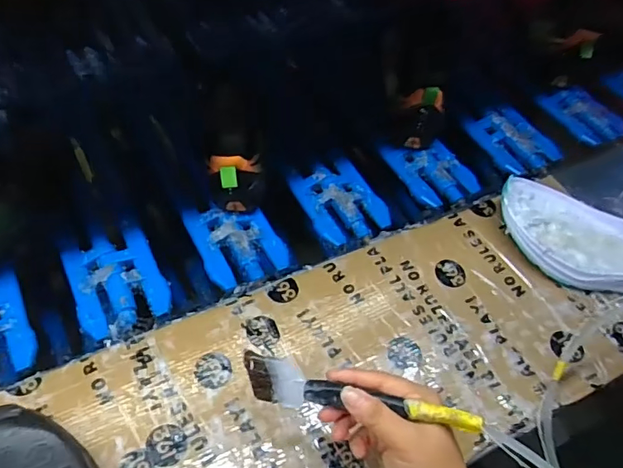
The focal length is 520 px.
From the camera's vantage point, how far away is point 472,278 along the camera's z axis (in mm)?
560

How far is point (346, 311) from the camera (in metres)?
0.52

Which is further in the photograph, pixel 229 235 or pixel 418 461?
pixel 229 235

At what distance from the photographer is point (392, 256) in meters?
0.56

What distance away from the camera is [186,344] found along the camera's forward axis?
47.4cm

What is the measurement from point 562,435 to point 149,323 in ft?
2.98

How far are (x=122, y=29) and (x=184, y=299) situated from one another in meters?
0.43

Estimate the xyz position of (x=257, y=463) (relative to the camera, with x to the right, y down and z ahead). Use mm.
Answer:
(-46, 194, 421)

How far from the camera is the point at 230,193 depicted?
0.58m

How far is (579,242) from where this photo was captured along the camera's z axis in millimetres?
586

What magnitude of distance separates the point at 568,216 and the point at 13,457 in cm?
60.0

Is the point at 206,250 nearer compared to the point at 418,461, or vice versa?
the point at 418,461

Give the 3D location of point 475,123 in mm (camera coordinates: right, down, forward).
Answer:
(237, -159, 774)

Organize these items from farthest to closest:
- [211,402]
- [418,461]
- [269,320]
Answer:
[269,320] → [211,402] → [418,461]

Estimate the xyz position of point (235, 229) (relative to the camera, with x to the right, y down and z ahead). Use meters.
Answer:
(-0.090, -0.005, 0.603)

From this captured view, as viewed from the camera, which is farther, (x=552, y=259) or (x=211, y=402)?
(x=552, y=259)

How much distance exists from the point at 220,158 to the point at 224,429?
269mm

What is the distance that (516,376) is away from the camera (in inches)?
19.79

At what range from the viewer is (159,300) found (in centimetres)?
54.7

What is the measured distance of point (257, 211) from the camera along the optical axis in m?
0.63

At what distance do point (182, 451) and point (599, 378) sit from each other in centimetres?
40.6

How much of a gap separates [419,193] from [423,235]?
0.11 meters

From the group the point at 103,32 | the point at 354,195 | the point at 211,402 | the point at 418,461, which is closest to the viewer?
the point at 418,461
